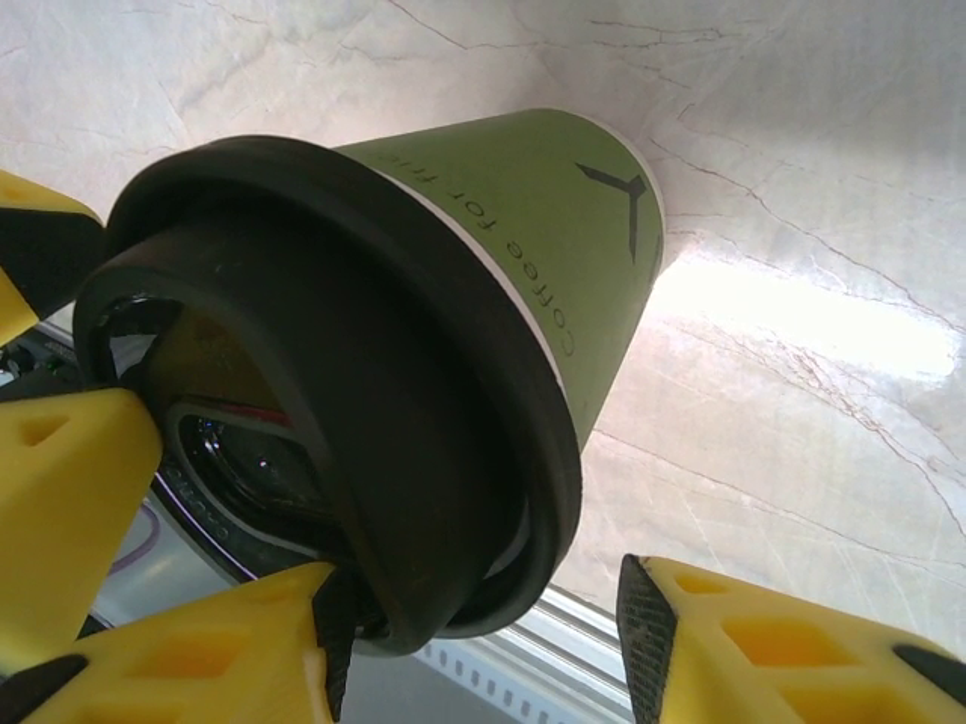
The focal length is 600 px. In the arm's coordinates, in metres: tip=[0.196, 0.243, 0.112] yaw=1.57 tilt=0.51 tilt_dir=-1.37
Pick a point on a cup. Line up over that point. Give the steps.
Cup: at (559, 227)
Spot straight below the gripper: (485, 587)
Offset right in the picture: about -0.004 m
Offset up in the picture: about 0.048 m
Picture right, in the arm's axes = (cos(yaw), sin(yaw)) = (cos(1.57), sin(1.57)) = (0.001, 1.000)
Picture up, in the arm's axes = (-sin(yaw), cos(yaw)) = (-1.000, 0.001)
Move = offset right * picture right + offset up * picture up = -0.004 * (0.001, 1.000) + 0.048 * (-1.000, 0.001) = (-0.048, -0.004) m
Target = tip + move = (0.196, 0.243) + (-0.048, -0.004) = (0.148, 0.239) m
Length of the move = sqrt((-0.048)^2 + (-0.004)^2) = 0.048 m
Lined up before the move (within 0.02 m)? 0.048 >= 0.02, so no
